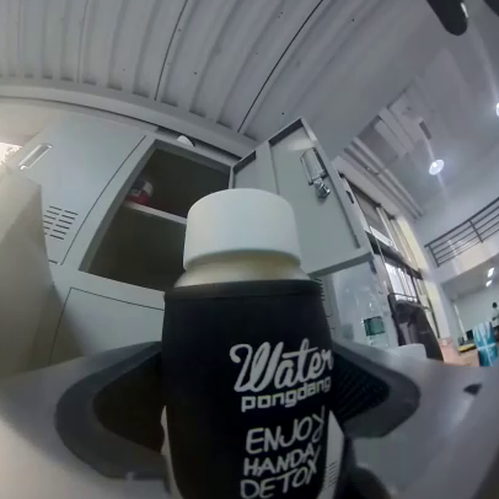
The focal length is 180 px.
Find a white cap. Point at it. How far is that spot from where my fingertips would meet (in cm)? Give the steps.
Where the fingertips would meet: pixel (255, 334), depth ≈ 11.0 cm
White cap: pixel (234, 220), depth ≈ 10.3 cm
Ahead = object depth - fingertip depth = 10.3 - 11.0 = -0.7 cm
Right of the fingertips ≈ -1.3 cm
Down from the fingertips ≈ -6.9 cm
Straight-line distance = sqrt(ahead^2 + right^2 + down^2) = sqrt((-0.7)^2 + (-1.3)^2 + (-6.9)^2) = 7.1 cm
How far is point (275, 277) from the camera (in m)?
0.10
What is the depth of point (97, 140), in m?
0.36
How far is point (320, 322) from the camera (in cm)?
9.2
